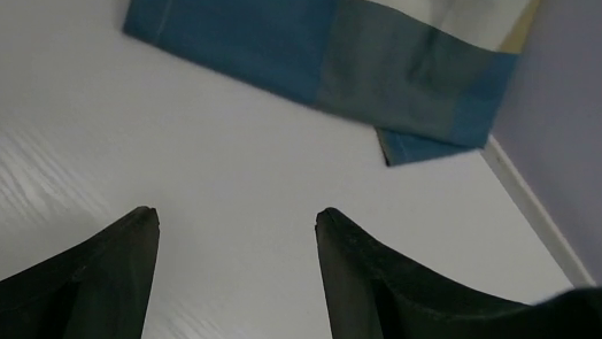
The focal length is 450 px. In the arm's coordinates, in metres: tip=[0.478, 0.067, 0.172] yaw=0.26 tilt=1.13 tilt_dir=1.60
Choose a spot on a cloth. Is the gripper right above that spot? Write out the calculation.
Cloth: at (378, 6)
Spot straight below the gripper: (143, 235)
Offset right in the image ≈ 0.157 m
Offset up in the image ≈ 0.169 m
Image right, in the arm's axes = (cos(yaw), sin(yaw)) = (cos(0.26), sin(0.26)) = (0.966, 0.257)
Image up, in the arm's axes = (-sin(yaw), cos(yaw)) = (-0.257, 0.966)
Move = offset right × image right + offset up × image up = 0.157 × (0.966, 0.257) + 0.169 × (-0.257, 0.966) = (0.108, 0.204) m
Target = tip + move = (0.478, 0.067) + (0.108, 0.204) = (0.586, 0.271) m
Distance to move = √(0.108² + 0.204²) = 0.231 m
Lined up (within 0.02 m)? 0.231 ≥ 0.02, so no
